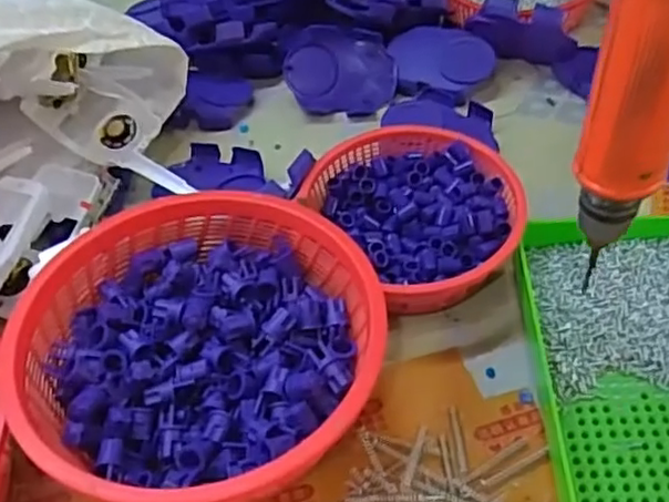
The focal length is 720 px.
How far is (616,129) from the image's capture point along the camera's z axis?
258 millimetres

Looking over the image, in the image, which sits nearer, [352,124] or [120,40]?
[120,40]

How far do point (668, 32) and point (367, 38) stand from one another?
1.179 ft

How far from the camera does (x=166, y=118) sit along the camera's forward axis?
55.1 centimetres

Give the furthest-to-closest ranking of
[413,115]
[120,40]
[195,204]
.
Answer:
1. [413,115]
2. [120,40]
3. [195,204]

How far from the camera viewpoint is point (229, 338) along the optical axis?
38.3cm

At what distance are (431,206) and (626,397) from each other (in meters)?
0.158

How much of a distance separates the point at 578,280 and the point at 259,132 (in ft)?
0.878

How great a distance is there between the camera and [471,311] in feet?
1.436

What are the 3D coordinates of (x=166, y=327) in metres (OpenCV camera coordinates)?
(-0.090, 0.041, 0.386)

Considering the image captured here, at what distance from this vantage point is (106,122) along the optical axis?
0.522 metres

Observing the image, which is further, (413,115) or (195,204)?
(413,115)

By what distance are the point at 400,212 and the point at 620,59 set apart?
0.225 metres

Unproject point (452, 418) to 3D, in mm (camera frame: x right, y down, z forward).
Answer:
(63, 90, 385)

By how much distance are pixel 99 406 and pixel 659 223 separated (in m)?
0.339

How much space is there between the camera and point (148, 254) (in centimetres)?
40.7

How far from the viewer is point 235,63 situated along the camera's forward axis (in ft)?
1.886

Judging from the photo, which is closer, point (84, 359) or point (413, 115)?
point (84, 359)

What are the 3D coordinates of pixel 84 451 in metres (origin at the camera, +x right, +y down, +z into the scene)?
(-0.121, 0.097, 0.347)

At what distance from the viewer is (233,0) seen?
60.9 centimetres

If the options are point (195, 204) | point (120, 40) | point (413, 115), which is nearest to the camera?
point (195, 204)

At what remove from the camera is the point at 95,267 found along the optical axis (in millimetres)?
406

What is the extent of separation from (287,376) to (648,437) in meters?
0.185
